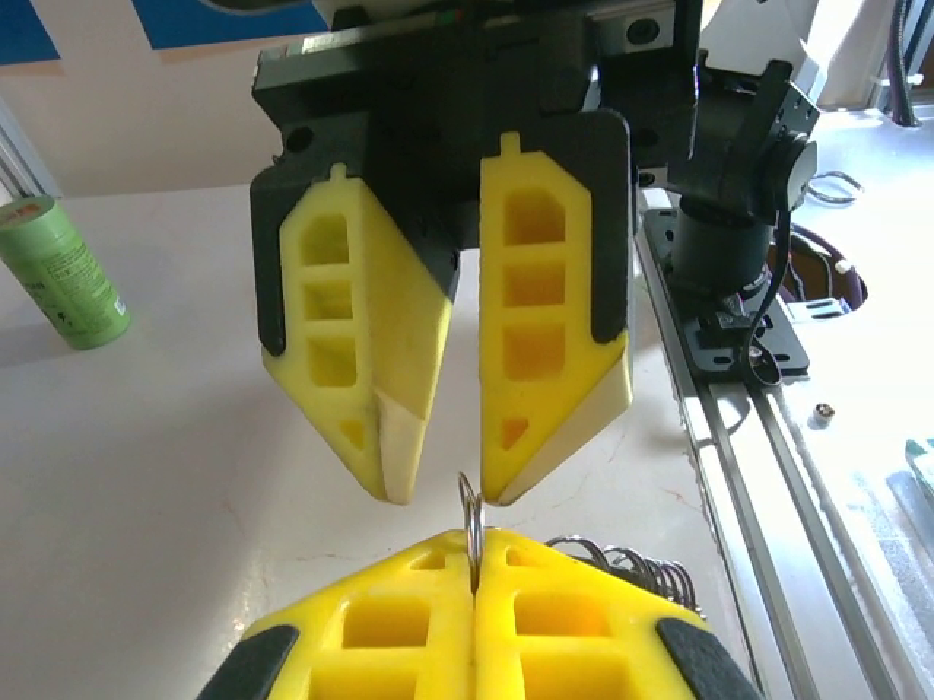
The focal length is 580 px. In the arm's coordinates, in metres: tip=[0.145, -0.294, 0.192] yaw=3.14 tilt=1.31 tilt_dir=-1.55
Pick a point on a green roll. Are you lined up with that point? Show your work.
Green roll: at (62, 269)
Where the gripper would land, going straight down: below the image
Gap right in the image ≈ -0.303 m
Gap up in the image ≈ 0.294 m
Image right, in the arm's axes = (cos(yaw), sin(yaw)) = (cos(3.14), sin(3.14)) = (-1.000, 0.002)
Image up, in the arm's axes = (-sin(yaw), cos(yaw)) = (-0.002, -1.000)
Move = gap right * image right + gap up * image up = -0.303 * (-1.000, 0.002) + 0.294 * (-0.002, -1.000) = (0.302, -0.295) m
Target = tip + move = (0.145, -0.294) + (0.302, -0.295) = (0.447, -0.589) m
Length of the move = sqrt(0.302^2 + (-0.295)^2) = 0.422 m
Lined up (within 0.02 m)? 0.422 >= 0.02, so no
